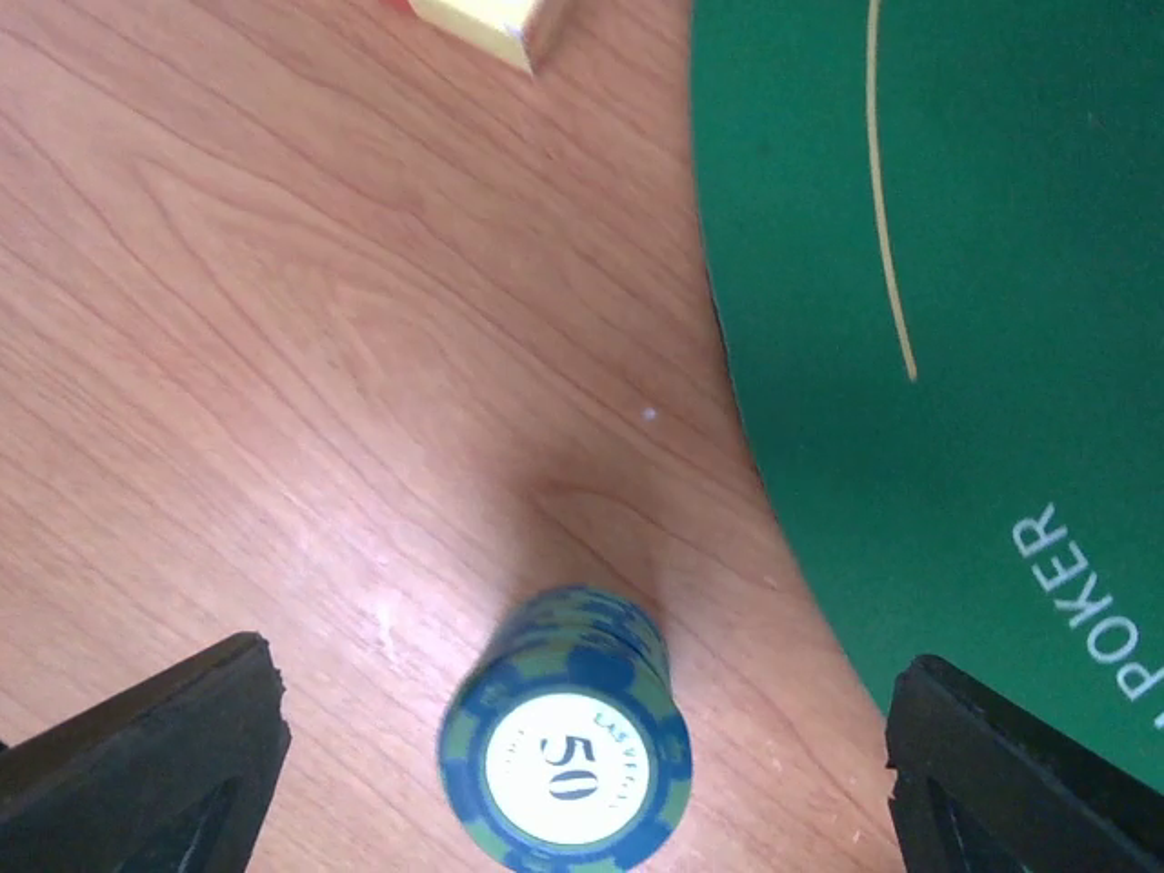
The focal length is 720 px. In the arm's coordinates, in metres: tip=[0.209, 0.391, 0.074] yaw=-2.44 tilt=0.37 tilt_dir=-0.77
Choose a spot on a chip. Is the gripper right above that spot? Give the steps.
Chip: at (564, 732)
Where the gripper would land: (596, 630)
Error right in the image ≈ -0.005 m
Error up in the image ≈ -0.014 m
Image right, in the arm's axes = (cos(yaw), sin(yaw)) = (cos(-2.44), sin(-2.44)) = (-0.764, -0.645)
Image up, in the arm's axes = (-sin(yaw), cos(yaw)) = (0.645, -0.764)
Move = error right * image right + error up * image up = -0.005 * (-0.764, -0.645) + (-0.014) * (0.645, -0.764) = (-0.005, 0.014) m
New position = tip + move = (0.209, 0.391) + (-0.005, 0.014) = (0.204, 0.405) m
Distance to move = sqrt((-0.005)^2 + 0.014^2) = 0.015 m
Lined up (within 0.02 m)? 0.015 < 0.02, so yes
